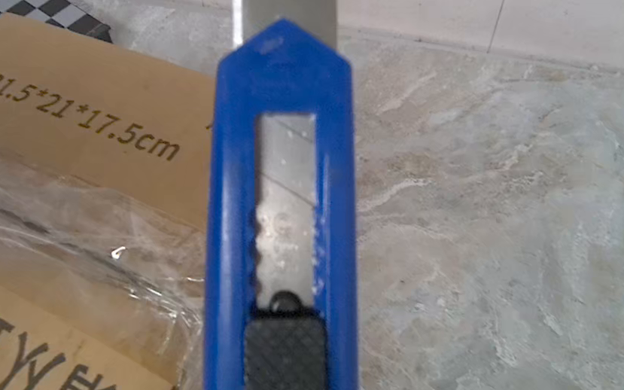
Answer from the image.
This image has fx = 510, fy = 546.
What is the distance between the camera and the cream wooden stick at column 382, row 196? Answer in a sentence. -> This photo doesn't show any cream wooden stick.
